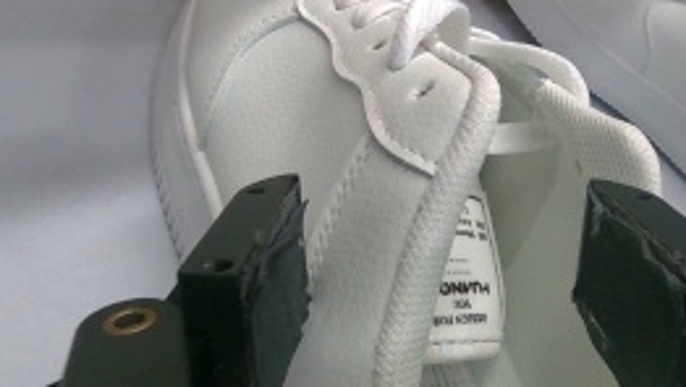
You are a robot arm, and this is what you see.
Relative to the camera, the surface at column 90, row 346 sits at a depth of 2.8 in.
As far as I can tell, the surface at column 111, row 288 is 6.5 in from the camera.
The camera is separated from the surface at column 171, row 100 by 7.4 in.
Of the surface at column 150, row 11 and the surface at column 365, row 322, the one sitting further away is the surface at column 150, row 11.
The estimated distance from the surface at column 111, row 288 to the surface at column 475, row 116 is 4.6 in.
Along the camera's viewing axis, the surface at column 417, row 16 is 4.7 in out.
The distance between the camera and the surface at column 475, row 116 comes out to 3.8 in.
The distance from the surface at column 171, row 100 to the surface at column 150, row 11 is 2.8 in.
